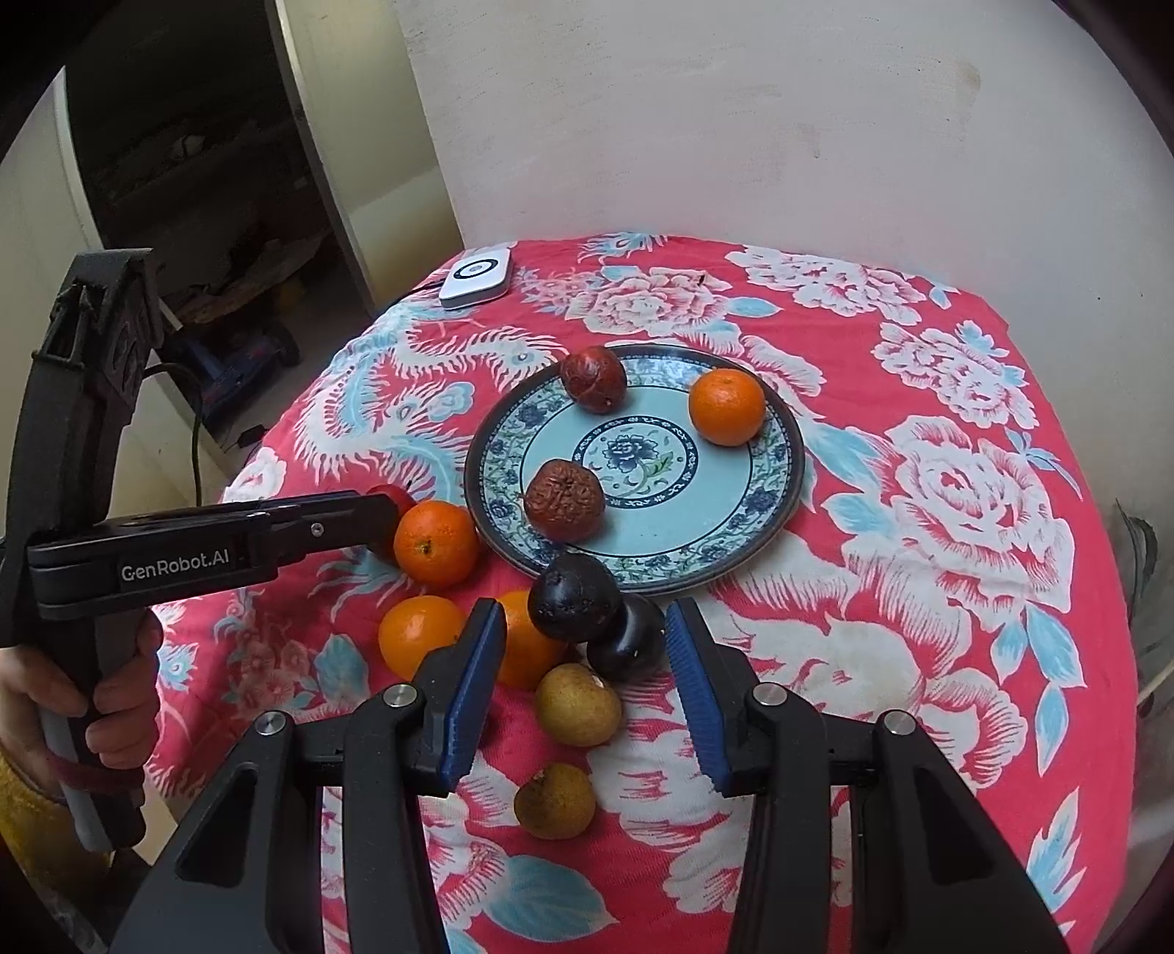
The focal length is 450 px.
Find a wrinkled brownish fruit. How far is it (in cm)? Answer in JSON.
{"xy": [564, 494], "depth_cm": 16.2}
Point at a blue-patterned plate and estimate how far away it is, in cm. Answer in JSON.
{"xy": [695, 508], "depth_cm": 17.9}
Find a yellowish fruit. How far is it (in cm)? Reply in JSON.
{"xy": [577, 707], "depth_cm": 11.8}
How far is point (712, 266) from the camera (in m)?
0.331
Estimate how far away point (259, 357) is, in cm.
138.1
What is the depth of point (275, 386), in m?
1.452
